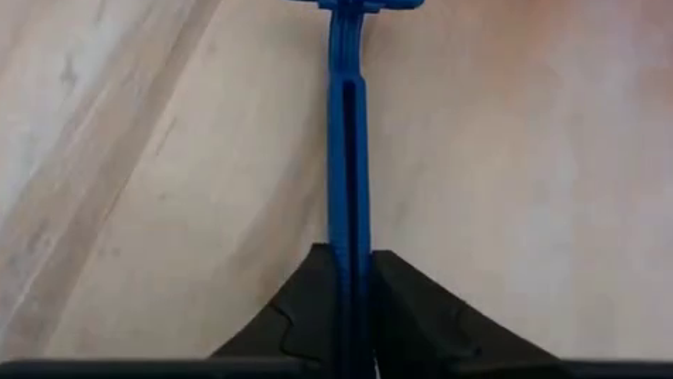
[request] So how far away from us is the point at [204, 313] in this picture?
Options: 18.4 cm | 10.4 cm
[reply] 10.4 cm
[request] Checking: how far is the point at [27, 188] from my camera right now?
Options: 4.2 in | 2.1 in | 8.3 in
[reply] 4.2 in
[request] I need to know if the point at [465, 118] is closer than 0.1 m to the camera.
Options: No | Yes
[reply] No
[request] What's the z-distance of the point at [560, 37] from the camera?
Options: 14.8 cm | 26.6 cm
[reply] 14.8 cm
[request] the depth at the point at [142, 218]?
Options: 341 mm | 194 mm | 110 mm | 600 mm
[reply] 110 mm
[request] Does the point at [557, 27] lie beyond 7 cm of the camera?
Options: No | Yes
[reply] Yes
